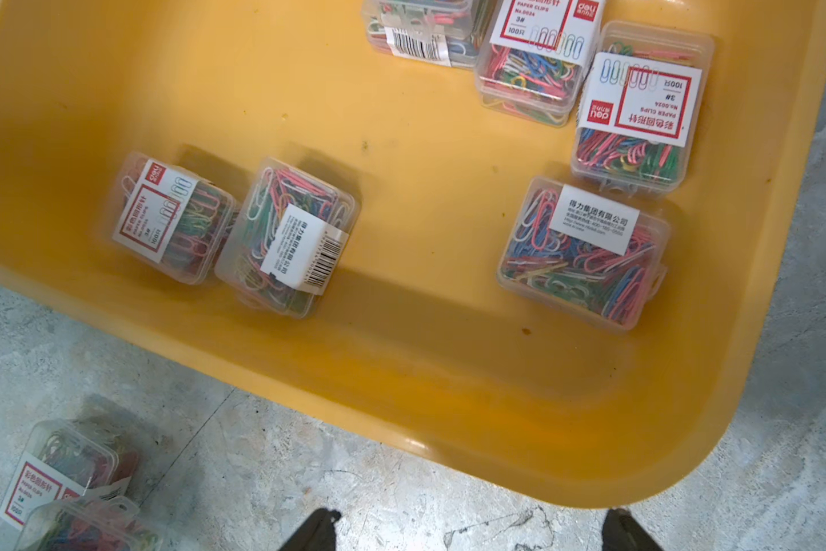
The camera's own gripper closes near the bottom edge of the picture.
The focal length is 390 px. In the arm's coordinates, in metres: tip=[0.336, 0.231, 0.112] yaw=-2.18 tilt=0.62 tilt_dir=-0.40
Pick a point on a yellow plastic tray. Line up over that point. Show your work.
Yellow plastic tray: at (211, 70)
Spot straight below the gripper: (479, 491)
Error right in the picture ≈ -0.176 m
Error up in the picture ≈ 0.210 m
Picture right, in the arm's axes = (cos(yaw), sin(yaw)) = (cos(-2.18), sin(-2.18)) = (-0.572, -0.820)
Picture up, in the arm's axes = (-sin(yaw), cos(yaw)) = (0.820, -0.572)
Move = error right * picture right + error up * picture up = -0.176 * (-0.572, -0.820) + 0.210 * (0.820, -0.572) = (0.273, 0.024) m
Goal = tip + move = (0.336, 0.231) + (0.273, 0.024) = (0.609, 0.255) m
Length of the move = sqrt(0.273^2 + 0.024^2) = 0.274 m
Lined up before moving (within 0.02 m)? 0.274 >= 0.02, so no
